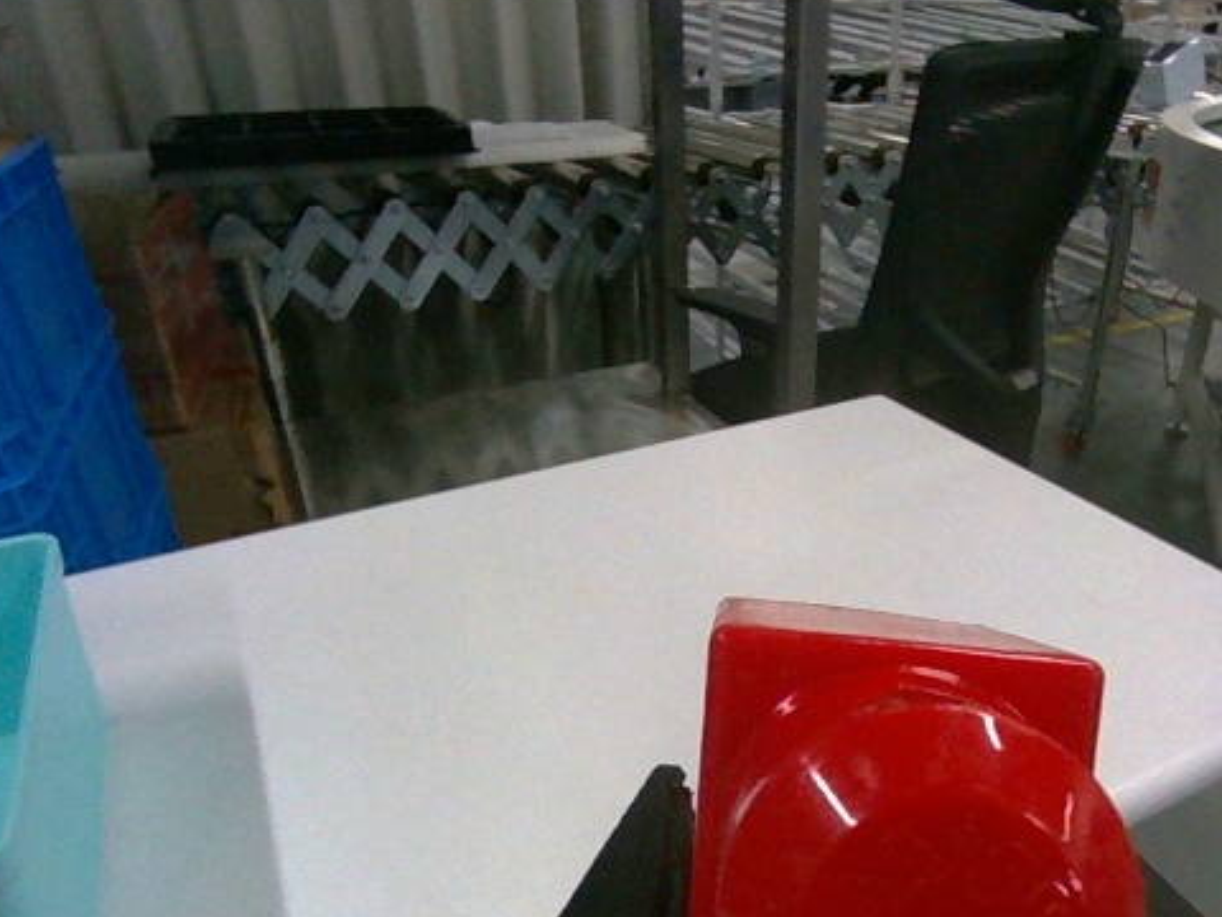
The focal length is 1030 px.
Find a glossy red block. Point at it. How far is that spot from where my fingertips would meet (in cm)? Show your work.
Where the fingertips would meet: at (842, 831), depth ≈ 10.1 cm
Glossy red block: at (920, 885), depth ≈ 6.4 cm
Ahead = object depth - fingertip depth = 6.4 - 10.1 = -3.7 cm
Right of the fingertips ≈ 0.2 cm
Down from the fingertips ≈ -0.5 cm
Straight-line distance = sqrt(ahead^2 + right^2 + down^2) = sqrt((-3.7)^2 + 0.2^2 + (-0.5)^2) = 3.7 cm
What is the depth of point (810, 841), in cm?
6.5
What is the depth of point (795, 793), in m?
0.067
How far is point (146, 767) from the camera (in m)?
0.497
